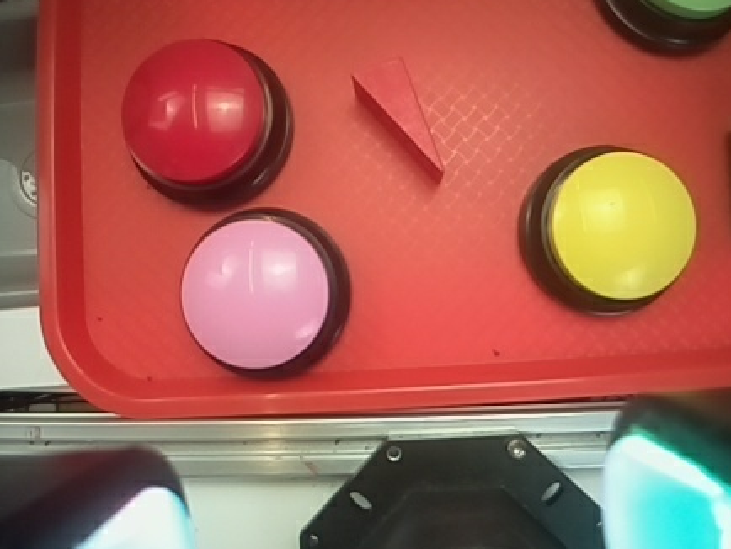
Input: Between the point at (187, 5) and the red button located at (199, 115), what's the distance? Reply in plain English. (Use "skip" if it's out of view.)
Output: The distance is about 0.084 m.
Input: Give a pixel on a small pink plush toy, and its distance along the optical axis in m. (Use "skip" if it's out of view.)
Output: skip
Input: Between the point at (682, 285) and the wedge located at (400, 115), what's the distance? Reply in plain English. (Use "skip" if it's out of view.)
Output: They're about 0.174 m apart.
